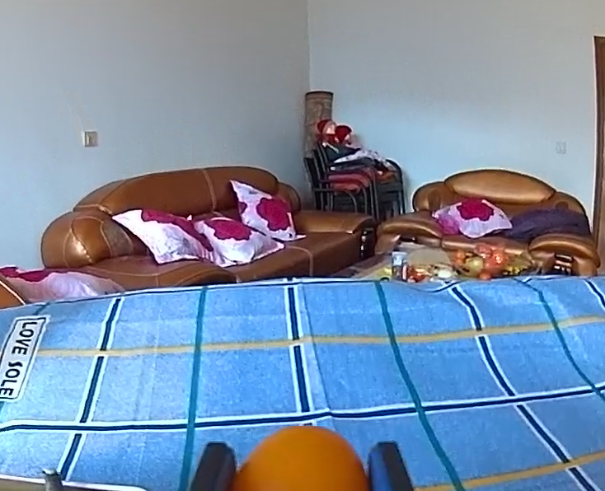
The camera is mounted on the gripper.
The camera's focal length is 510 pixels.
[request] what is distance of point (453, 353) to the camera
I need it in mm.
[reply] Maybe 384 mm.
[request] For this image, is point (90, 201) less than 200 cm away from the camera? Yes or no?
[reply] no
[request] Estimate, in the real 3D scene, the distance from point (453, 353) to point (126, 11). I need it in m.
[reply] 3.068 m or so.
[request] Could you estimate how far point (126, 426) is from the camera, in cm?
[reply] Around 30.6 cm.
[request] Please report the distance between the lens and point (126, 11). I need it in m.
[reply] 2.743 m.
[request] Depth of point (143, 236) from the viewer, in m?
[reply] Point (143, 236) sits about 2.292 m away.
